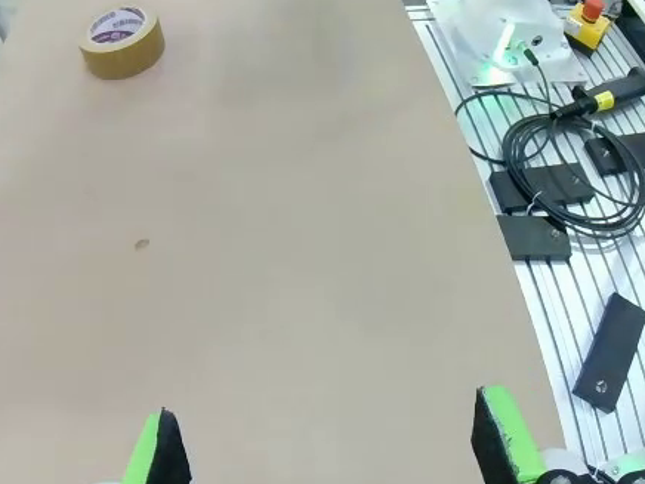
From where this photo was taken, how far away is pixel column 491, row 48?
1) 484mm 2) 289mm 3) 810mm 4) 1356mm

3

Depth reading at pixel column 580, row 128?
1) 234mm 2) 778mm 3) 521mm 4) 349mm

2

Estimate the real-world distance between pixel column 85, row 58 and pixel column 74, row 74.
1) 16mm 2) 34mm

2

What depth does the camera see pixel column 74, row 74 at?
1) 637mm 2) 424mm

1

